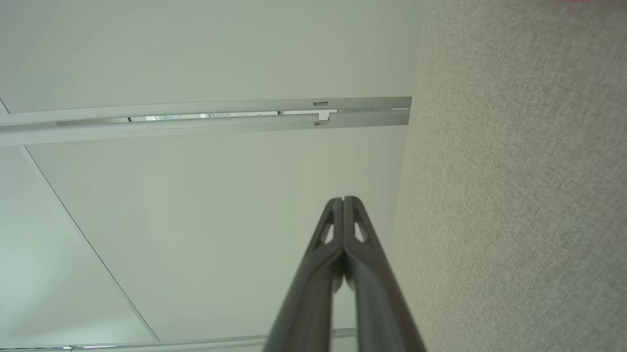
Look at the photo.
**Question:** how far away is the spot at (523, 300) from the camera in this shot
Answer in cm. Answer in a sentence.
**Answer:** It's 17.1 centimeters away.

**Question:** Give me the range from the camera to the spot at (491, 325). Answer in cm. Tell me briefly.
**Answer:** 20.6 centimeters or so.

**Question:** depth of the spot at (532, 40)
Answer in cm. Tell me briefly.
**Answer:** About 15.9 centimeters from the camera.

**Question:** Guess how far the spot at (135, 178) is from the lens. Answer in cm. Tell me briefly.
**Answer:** Somewhere near 68.6 centimeters.

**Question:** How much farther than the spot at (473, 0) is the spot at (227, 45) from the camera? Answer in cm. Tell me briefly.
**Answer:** Around 34.0 centimeters, I think.

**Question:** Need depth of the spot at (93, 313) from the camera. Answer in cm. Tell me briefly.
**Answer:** Estimated at 92.9 centimeters.

